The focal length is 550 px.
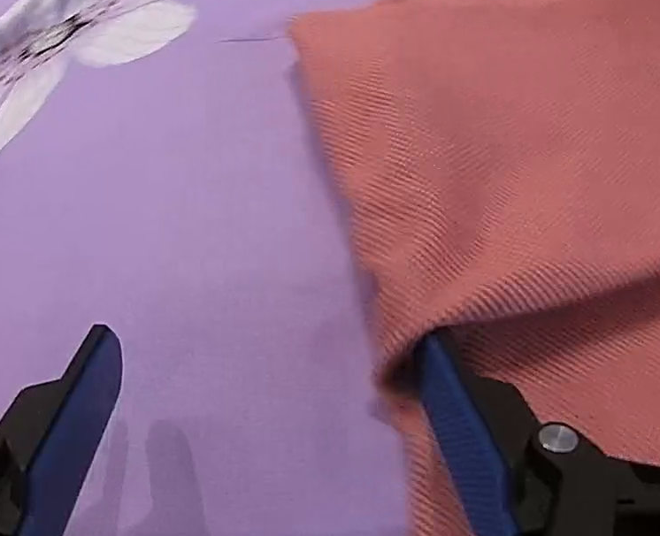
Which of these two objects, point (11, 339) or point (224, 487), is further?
point (11, 339)

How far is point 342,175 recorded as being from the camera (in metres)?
0.156

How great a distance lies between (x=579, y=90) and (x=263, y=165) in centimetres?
11.3

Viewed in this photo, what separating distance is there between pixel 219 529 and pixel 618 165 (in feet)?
0.480

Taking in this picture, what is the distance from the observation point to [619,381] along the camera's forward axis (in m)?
0.120

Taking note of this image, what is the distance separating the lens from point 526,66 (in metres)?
0.174

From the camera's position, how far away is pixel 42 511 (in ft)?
0.229

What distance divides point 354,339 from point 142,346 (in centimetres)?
5.8

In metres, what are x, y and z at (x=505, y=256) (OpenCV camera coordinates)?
(0.043, -0.002, 0.127)

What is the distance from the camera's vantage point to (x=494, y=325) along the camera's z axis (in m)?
0.132

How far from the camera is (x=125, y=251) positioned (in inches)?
6.50

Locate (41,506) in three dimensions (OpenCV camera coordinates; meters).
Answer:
(-0.042, 0.038, 0.069)

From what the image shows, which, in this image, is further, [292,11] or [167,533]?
[292,11]

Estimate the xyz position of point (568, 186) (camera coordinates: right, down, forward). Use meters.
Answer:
(0.067, -0.021, 0.141)

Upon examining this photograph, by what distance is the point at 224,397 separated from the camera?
0.435 ft

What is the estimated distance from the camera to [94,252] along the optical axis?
16.6 cm

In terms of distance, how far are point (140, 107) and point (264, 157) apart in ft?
0.228

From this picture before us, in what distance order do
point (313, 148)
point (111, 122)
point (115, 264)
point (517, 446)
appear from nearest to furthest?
point (517, 446) < point (115, 264) < point (313, 148) < point (111, 122)

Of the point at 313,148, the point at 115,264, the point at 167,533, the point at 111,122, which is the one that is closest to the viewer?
the point at 167,533

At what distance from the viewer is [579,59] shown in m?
0.175

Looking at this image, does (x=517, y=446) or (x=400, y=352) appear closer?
(x=517, y=446)

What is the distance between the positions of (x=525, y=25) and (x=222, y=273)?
0.147m

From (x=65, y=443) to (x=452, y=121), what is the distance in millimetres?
134
